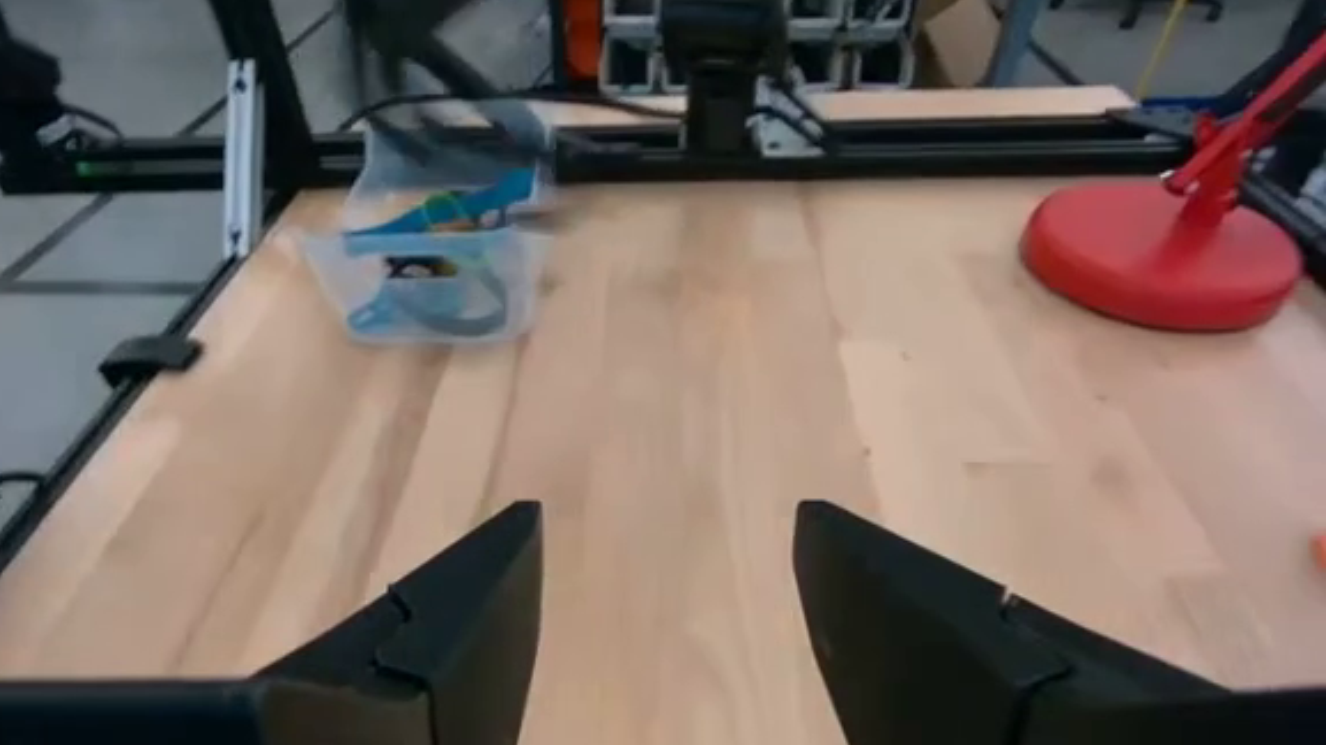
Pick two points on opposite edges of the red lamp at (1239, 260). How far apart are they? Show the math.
Actual size ≈ 9.8 cm
Edges: (1184, 165), (1271, 314)
Apparent size = √((1271 − 1184)² + (314 − 165)²) = 173 px
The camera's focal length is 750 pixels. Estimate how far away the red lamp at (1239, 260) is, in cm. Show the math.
Distance from the camera = focal length × actual size ÷ apparent size = 750 × 9.8 ÷ 173 = 42.5 cm
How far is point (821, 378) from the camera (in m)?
0.42
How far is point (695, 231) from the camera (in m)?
0.55
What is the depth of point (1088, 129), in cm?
59.3
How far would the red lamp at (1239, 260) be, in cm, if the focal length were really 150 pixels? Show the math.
Distance from the camera = focal length × actual size ÷ apparent size = 150 × 9.8 ÷ 173 = 8.5 cm
